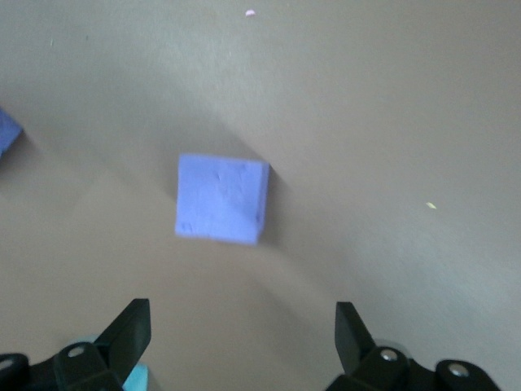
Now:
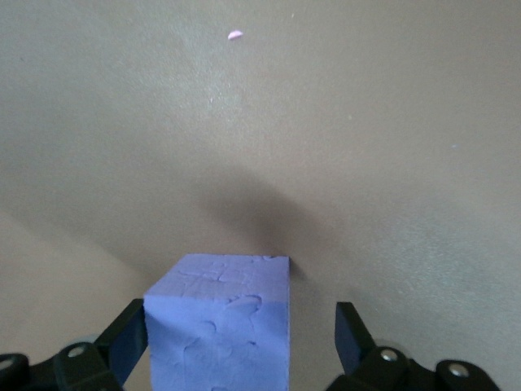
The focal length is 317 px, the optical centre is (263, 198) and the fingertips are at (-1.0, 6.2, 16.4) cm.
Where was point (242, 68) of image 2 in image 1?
[252, 35]
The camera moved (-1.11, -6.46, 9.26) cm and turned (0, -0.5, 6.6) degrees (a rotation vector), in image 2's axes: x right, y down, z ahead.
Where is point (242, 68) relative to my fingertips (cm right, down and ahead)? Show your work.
Match in image 1: (252, 35)
Lens distortion: small
With the camera's turn undone = (252, 35) rotated by (0, 0.5, -6.6) degrees = (236, 37)
Shift in y = 37 − 68 = -31 px
Pixels from centre = 37 − 198 = -161 px
Depth = (focal length × move down − pixels from centre × move ahead) ÷ shift = (317 × (-6.46) − (-161) × 9.26) ÷ (-31) = (-2047.82 − (-1490.86)) ÷ (-31) = -556.96 ÷ (-31) = 18.0 cm
Right of the camera = (x − centre x) × depth ÷ focal length = (242 − 263) × 18.0 ÷ 317 = -1.2 cm
Down from the camera = (y − centre y) × depth ÷ focal length = (68 − 198) × 18.0 ÷ 317 = -7.4 cm
From the fingertips = (right, down, depth) − fingertips = (-1.2, -7.4, 18.0) − (-1.0, 6.2, 16.4) = (-0.2, -13.6, 1.6) cm
Between the fingers? no
